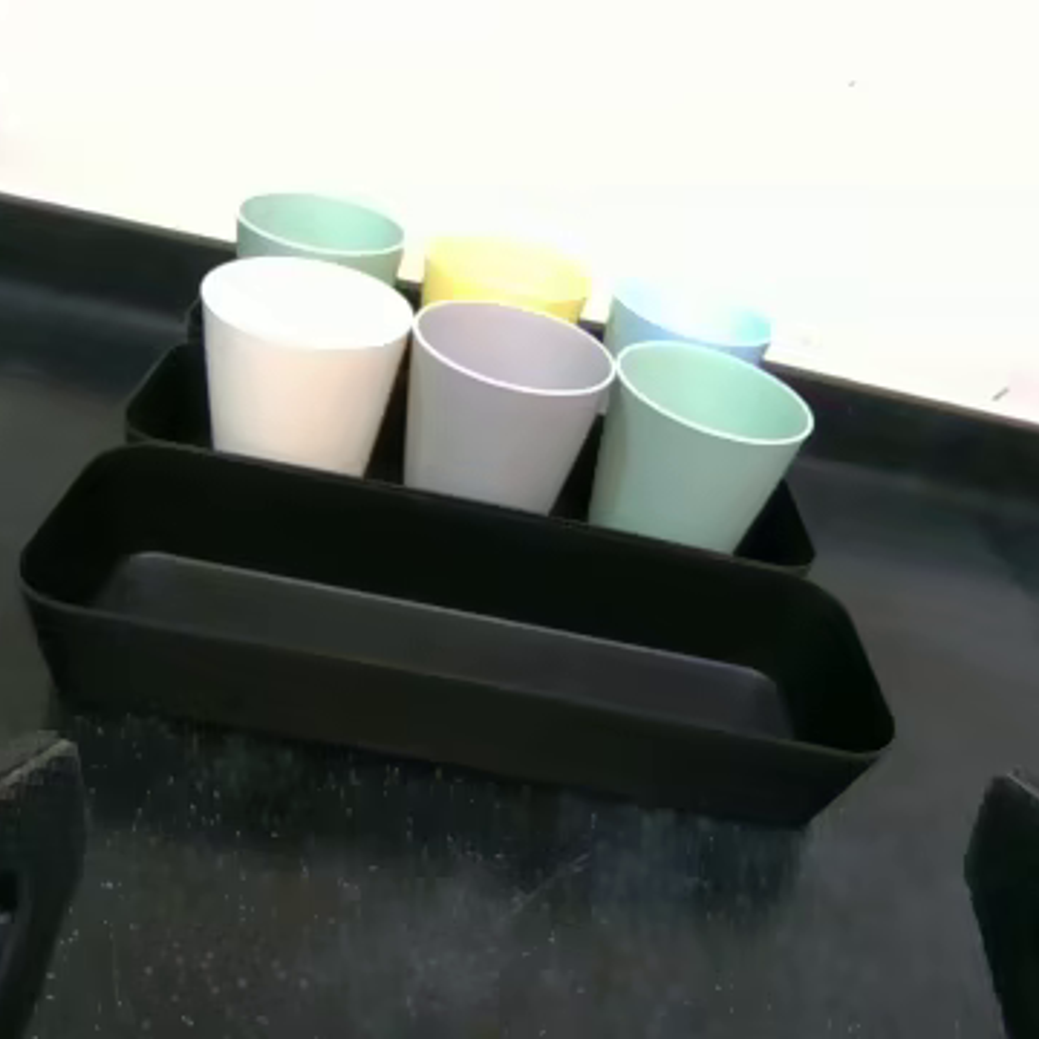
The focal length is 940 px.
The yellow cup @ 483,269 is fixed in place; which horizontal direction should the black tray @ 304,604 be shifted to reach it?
right
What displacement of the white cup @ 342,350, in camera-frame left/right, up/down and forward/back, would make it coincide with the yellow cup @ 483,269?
right by 48 mm, up by 52 mm and forward by 91 mm
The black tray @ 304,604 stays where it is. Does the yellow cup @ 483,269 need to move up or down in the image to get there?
down
